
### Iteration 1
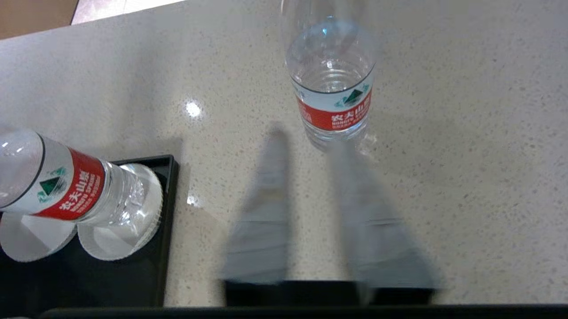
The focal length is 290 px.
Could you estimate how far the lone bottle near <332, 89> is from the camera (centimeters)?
About 20.1 cm

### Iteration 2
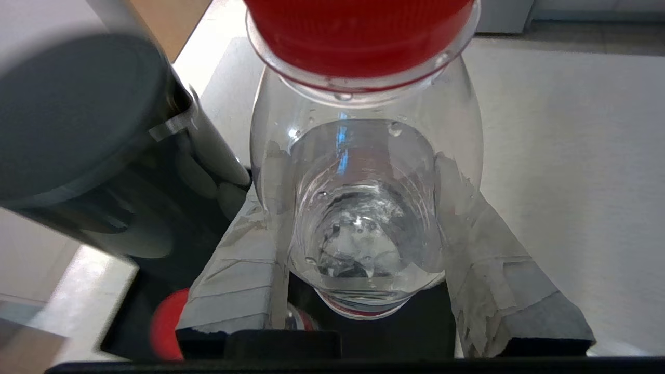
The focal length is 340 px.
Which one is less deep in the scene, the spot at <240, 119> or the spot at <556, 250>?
The spot at <556, 250>
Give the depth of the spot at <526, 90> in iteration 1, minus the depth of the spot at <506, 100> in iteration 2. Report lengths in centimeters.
-16.8 cm
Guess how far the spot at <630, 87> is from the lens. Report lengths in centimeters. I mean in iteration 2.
About 42.6 cm
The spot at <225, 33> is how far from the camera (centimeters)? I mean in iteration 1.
About 37.9 cm
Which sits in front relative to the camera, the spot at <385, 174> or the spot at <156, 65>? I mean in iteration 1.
The spot at <385, 174>
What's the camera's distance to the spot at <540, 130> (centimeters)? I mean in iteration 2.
About 41.7 cm
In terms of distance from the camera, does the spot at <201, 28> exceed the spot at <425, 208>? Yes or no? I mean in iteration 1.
Yes
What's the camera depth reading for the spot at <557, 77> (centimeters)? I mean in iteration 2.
About 44.7 cm
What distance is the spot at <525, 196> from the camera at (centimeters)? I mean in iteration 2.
About 38.1 cm
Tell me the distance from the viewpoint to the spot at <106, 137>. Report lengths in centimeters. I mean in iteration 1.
About 36.0 cm
